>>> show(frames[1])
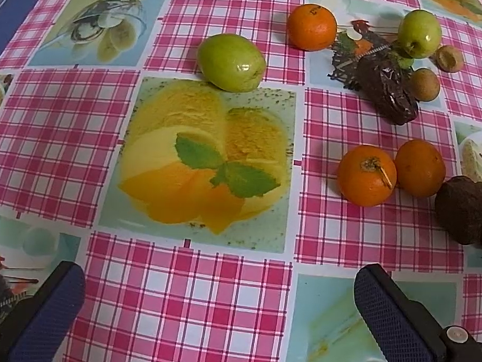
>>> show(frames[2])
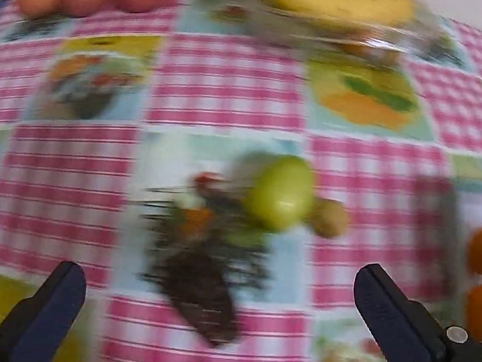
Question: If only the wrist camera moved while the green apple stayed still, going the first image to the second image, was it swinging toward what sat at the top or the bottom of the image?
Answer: The top.

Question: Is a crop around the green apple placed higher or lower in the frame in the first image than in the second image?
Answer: Higher.

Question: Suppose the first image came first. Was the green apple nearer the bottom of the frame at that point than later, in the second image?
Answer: No.

